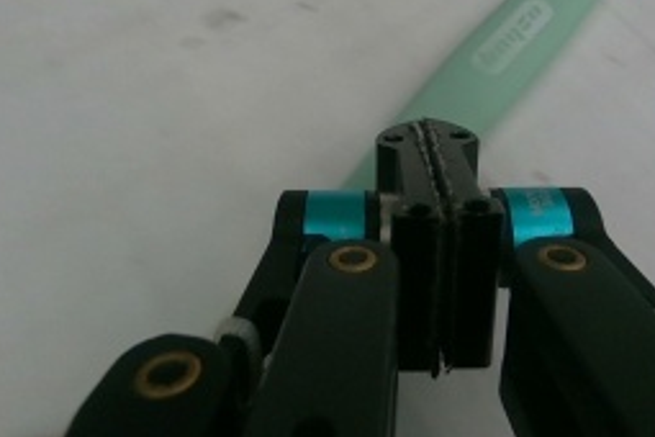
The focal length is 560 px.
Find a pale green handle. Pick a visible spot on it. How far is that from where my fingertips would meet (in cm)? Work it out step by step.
Where the fingertips would meet: at (407, 191), depth ≈ 11.2 cm
Pale green handle: at (486, 73), depth ≈ 12.2 cm
Ahead = object depth − fingertip depth = 12.2 − 11.2 = 1.0 cm
Right of the fingertips ≈ 1.8 cm
Down from the fingertips ≈ -2.5 cm
Total distance = √(ahead² + right² + down²) = √(1.0² + 1.8² + (-2.5)²) = 3.2 cm
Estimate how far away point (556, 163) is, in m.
0.12
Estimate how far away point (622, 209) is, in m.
0.11
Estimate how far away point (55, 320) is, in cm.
10.5
